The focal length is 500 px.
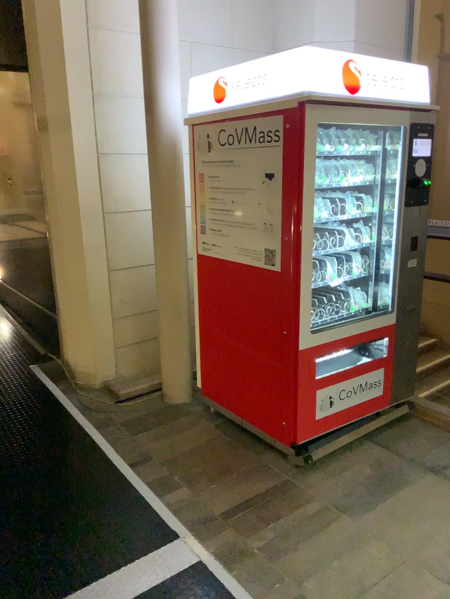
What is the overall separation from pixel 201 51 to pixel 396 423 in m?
2.90

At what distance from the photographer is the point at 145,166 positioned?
3459 millimetres

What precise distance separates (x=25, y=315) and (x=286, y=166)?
288cm

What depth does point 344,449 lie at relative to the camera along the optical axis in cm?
278

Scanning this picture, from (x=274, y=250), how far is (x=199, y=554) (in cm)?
142

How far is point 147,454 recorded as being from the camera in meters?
2.78

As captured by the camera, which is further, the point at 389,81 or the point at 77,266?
the point at 77,266

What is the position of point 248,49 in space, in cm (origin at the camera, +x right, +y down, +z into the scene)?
(19, -191, 389)

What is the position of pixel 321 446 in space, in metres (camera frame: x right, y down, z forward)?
(0.54, 0.86, 2.76)

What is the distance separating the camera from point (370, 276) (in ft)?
12.5

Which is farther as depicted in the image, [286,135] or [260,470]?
[260,470]

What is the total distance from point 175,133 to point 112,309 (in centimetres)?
138

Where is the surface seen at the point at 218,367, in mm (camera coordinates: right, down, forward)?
(-38, 463, 3088)

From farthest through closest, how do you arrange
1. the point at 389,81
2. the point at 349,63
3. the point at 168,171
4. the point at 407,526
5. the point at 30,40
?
the point at 30,40 → the point at 168,171 → the point at 389,81 → the point at 349,63 → the point at 407,526

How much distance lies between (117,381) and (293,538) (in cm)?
193

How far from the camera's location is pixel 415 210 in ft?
9.04

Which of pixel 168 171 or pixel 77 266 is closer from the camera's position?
pixel 168 171

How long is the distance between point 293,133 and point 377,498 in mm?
1755

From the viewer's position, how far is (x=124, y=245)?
3.56 metres

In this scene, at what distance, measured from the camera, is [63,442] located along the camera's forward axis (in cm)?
272

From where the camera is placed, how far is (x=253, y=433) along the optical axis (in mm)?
2945

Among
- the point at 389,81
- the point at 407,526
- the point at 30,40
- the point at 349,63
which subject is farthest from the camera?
the point at 30,40

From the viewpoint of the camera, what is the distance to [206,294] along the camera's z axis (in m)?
3.06
